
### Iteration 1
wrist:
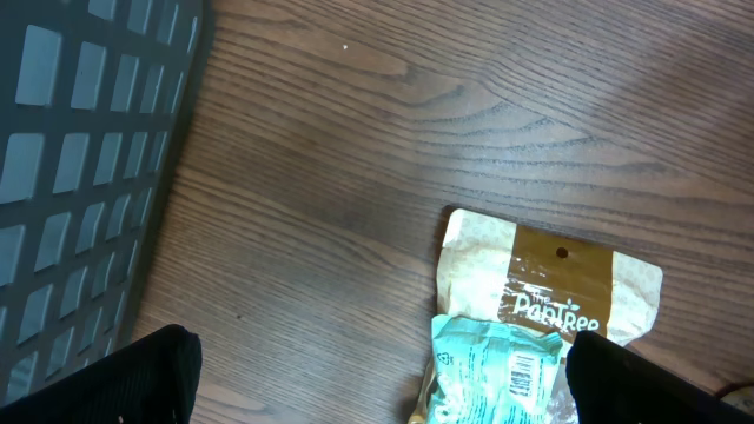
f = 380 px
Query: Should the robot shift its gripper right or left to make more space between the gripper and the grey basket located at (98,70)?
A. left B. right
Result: B. right
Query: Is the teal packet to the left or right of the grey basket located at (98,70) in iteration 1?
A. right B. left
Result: A. right

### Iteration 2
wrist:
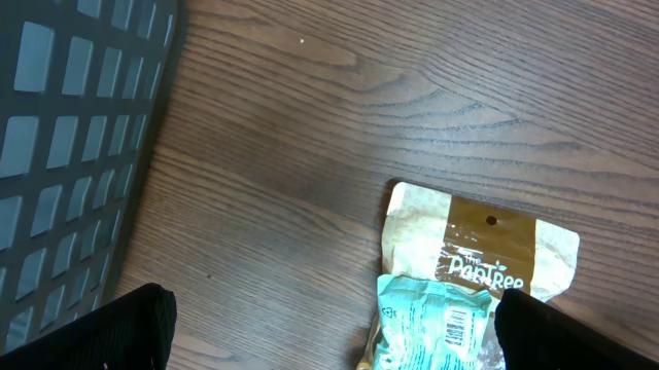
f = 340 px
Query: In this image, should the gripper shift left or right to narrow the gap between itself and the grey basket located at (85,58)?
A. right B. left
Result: B. left
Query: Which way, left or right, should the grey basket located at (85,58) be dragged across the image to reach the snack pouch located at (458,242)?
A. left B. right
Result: B. right
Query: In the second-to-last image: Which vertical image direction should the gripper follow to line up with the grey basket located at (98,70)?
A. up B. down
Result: A. up
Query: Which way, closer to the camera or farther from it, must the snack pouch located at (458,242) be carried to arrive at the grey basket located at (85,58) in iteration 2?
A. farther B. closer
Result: B. closer
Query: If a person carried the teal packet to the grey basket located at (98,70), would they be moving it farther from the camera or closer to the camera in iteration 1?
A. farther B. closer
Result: B. closer
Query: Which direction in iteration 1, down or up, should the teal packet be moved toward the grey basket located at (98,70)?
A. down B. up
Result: B. up
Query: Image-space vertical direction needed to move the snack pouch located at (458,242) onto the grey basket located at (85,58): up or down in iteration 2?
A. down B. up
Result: B. up
